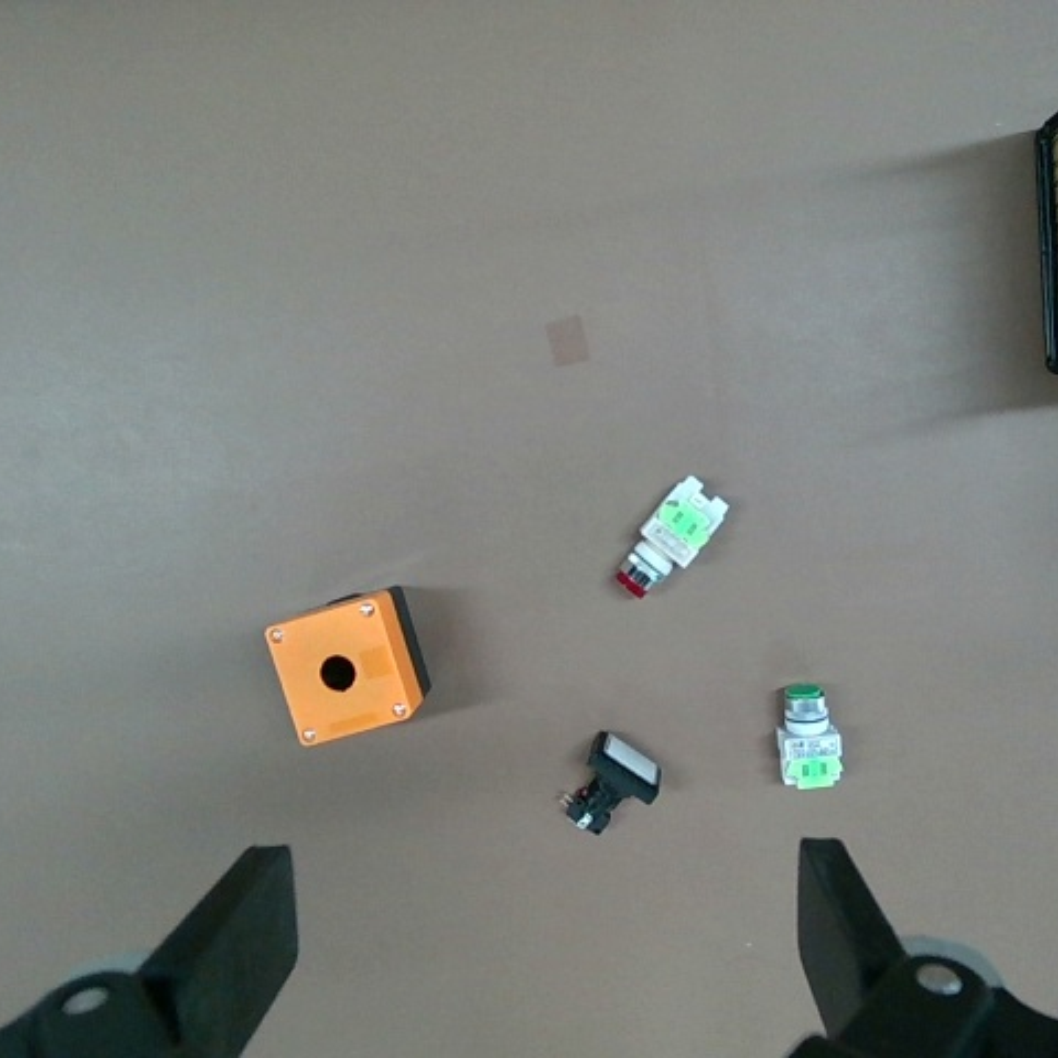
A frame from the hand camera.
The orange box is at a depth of 52.0 cm.
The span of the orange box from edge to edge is 8.4 cm.
